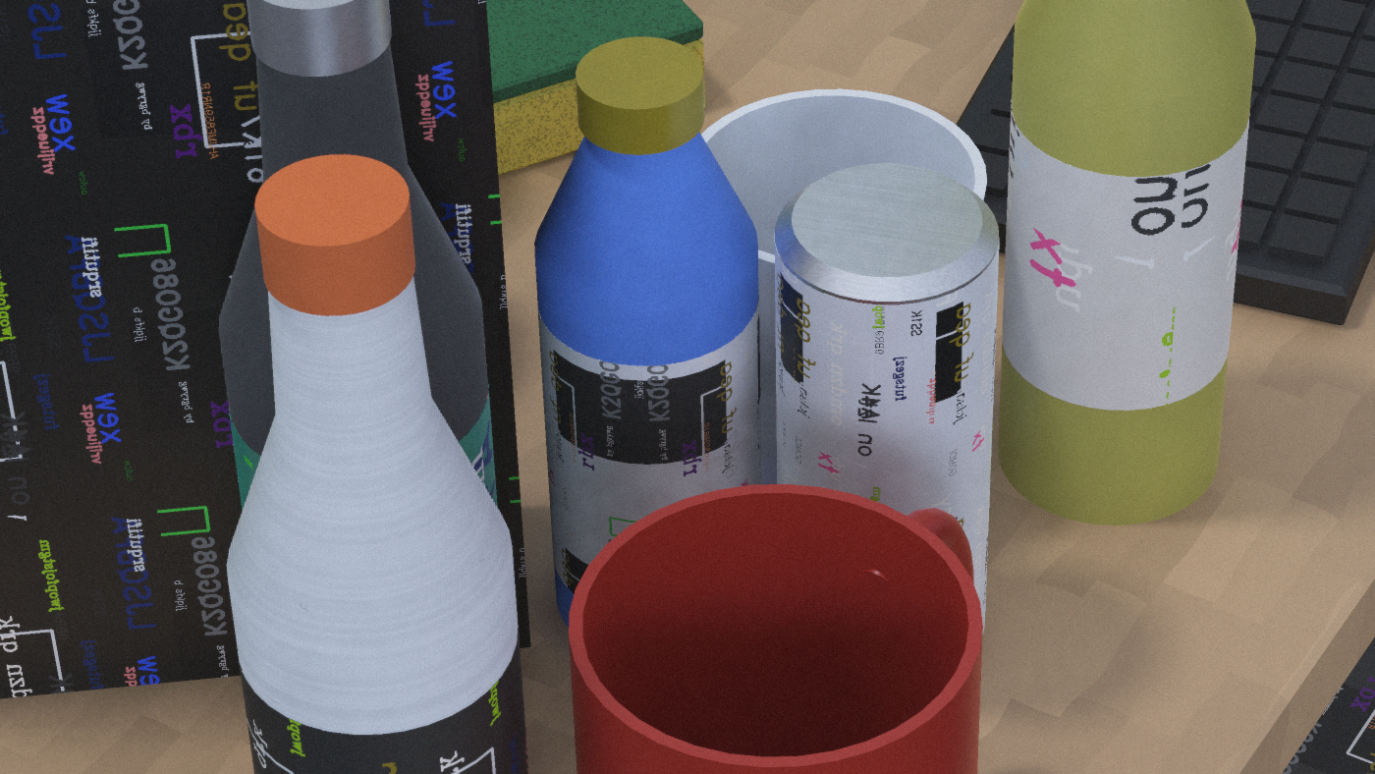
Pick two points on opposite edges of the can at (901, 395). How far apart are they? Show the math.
Actual size ≈ 5.2 cm
Edge pixels: (776, 391), (992, 399)
Size in the image = sqrt((992 - 776)^2 + (399 - 391)^2) = 216 px
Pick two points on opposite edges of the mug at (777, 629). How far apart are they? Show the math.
Actual size ≈ 8.9 cm
Edge pixels: (569, 629), (982, 629)
Size in the image = 982 - 569 = 413 px
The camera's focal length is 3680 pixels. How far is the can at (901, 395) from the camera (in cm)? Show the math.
Distance = focal length * actual size / size in the image = 3680 * 5.2 / 216 = 88.6 cm
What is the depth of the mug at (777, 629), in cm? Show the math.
Distance = focal length * actual size / size in the image = 3680 * 8.9 / 413 = 79.3 cm
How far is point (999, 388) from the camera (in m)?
1.03
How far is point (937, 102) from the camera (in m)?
1.14
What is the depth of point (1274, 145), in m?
1.09
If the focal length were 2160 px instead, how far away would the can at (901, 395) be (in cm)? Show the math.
Distance = focal length * actual size / size in the image = 2160 * 5.2 / 216 = 52.0 cm
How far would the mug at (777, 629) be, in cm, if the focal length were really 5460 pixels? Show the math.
Distance = focal length * actual size / size in the image = 5460 * 8.9 / 413 = 117.7 cm
